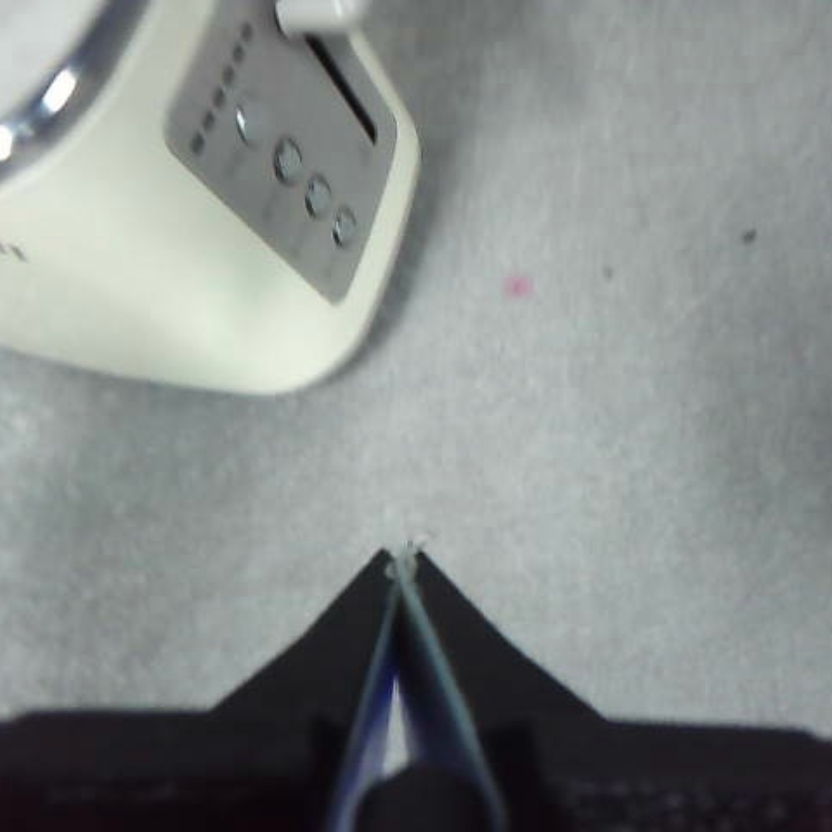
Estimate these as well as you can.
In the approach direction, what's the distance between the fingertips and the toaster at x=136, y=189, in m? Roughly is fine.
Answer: Approx. 0.10 m.
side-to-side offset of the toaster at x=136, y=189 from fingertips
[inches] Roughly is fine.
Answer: 3 in to the left or so.
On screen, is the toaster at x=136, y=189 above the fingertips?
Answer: Yes.
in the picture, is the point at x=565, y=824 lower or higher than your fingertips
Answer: In the picture, the point at x=565, y=824 appears lower than the fingertips.
